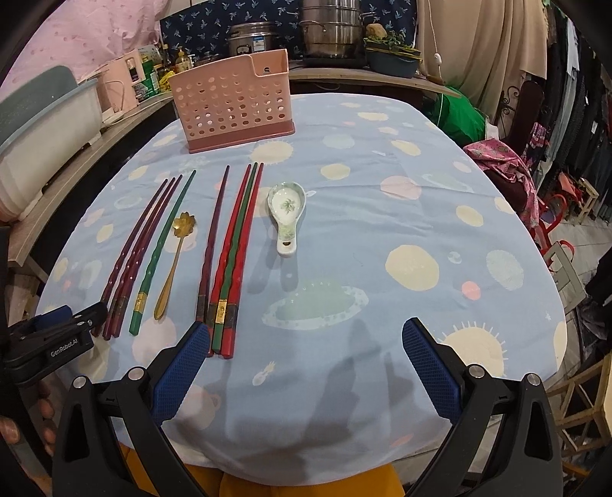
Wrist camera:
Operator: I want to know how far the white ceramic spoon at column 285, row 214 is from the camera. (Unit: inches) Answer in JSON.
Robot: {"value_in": 8.7}
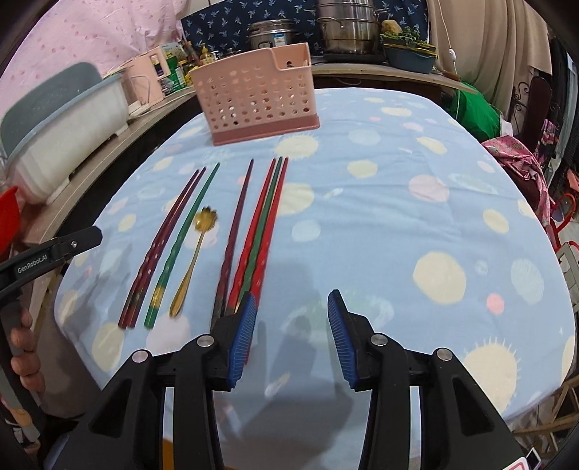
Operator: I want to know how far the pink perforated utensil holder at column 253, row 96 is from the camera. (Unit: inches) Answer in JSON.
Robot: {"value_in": 11.4}
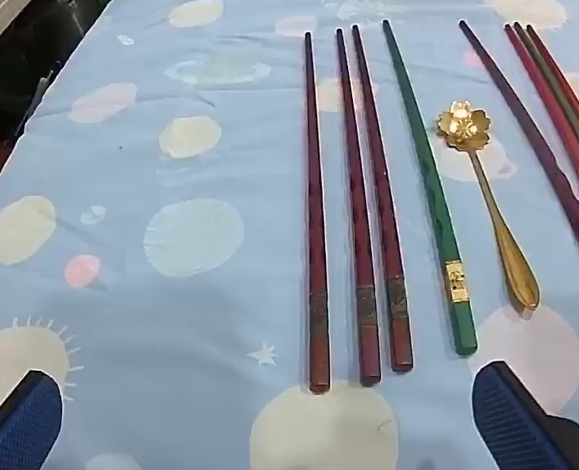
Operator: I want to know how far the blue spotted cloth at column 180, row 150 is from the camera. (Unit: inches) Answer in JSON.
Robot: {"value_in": 10.5}
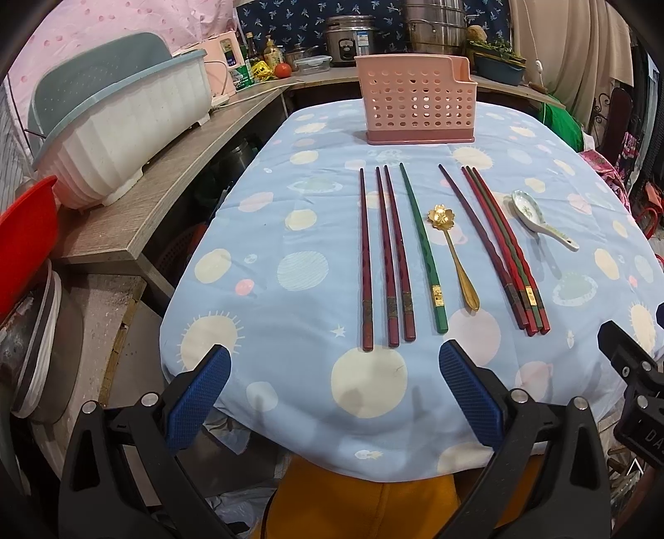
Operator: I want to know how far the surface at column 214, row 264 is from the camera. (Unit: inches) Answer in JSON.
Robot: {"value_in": 10.0}
